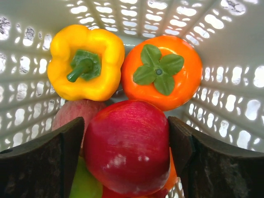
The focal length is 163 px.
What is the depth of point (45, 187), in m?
0.081
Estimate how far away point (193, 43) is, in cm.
16.3
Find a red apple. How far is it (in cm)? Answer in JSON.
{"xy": [123, 158], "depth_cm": 10.6}
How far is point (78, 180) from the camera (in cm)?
12.0
